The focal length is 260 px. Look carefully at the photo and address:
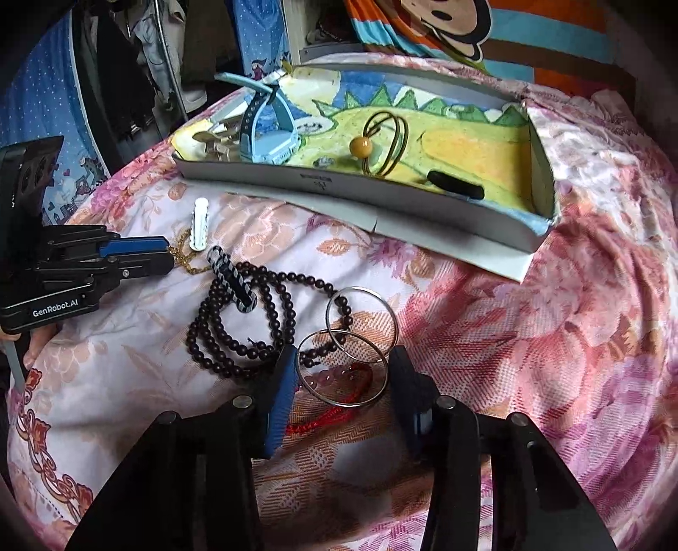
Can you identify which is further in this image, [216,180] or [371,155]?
[216,180]

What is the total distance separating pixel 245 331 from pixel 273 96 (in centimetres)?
18.3

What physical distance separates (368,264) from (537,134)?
217 millimetres

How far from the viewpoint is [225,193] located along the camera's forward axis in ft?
0.69

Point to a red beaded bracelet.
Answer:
(335, 385)

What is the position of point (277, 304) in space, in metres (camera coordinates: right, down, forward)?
(-0.038, 0.011, 0.153)

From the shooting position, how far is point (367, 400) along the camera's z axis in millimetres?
105

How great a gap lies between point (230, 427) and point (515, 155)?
28.6 cm

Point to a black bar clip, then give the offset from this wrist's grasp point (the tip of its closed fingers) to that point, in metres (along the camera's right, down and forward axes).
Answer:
(454, 186), offset (0.067, -0.096, 0.008)

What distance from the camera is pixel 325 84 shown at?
29.5 centimetres

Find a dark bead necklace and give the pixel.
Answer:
(237, 327)

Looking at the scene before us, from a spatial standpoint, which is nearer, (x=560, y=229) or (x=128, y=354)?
(x=128, y=354)

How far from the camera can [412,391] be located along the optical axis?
0.270ft

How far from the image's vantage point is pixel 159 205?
208 millimetres

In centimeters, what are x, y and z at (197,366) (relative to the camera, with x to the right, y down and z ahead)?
(-7.7, 4.3, 12.0)

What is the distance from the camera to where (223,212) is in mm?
191

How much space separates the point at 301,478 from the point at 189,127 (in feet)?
1.08

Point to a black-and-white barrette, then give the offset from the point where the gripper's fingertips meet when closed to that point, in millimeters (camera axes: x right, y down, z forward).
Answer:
[234, 280], offset (-68, -40, 24)

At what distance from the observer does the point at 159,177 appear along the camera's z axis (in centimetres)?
25.4

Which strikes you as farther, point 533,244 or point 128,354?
point 533,244

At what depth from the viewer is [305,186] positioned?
18.2 centimetres
